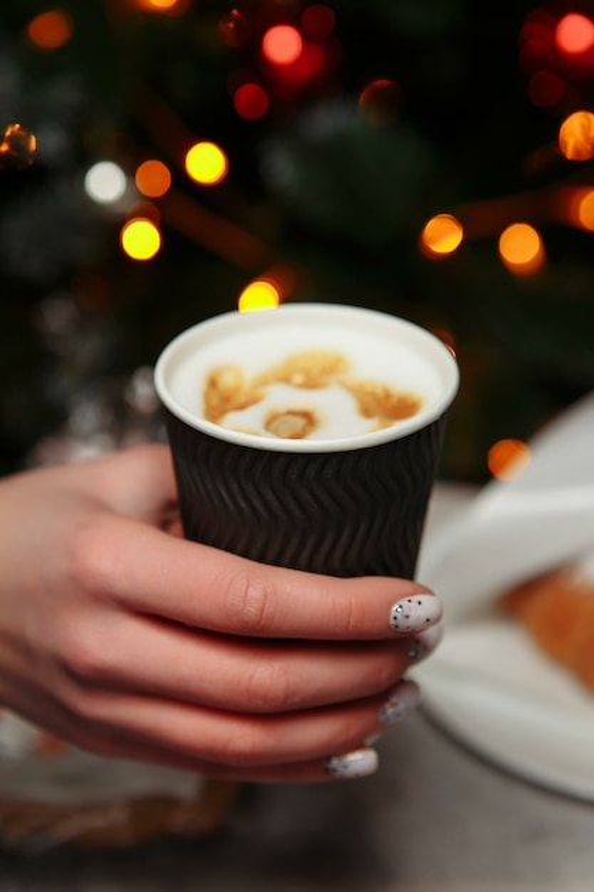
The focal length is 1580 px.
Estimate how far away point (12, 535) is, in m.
0.469
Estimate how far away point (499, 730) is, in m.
0.542
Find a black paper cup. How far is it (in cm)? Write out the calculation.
Location: (324, 469)
Endpoints: (155, 384), (432, 486)
Size in pixels = √((432 - 155)² + (486 - 384)²) = 295 px
True size ≈ 7.9 cm
Depth = focal length · true size / size in pixels = 1580 · 7.9 / 295 = 42.3 cm
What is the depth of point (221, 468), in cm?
41.0
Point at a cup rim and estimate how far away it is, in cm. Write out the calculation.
Location: (328, 442)
Endpoints: (154, 376), (459, 382)
Size in pixels = √((459 - 154)² + (382 - 376)²) = 305 px
True size ≈ 7.9 cm
Depth = focal length · true size / size in pixels = 1580 · 7.9 / 305 = 40.9 cm
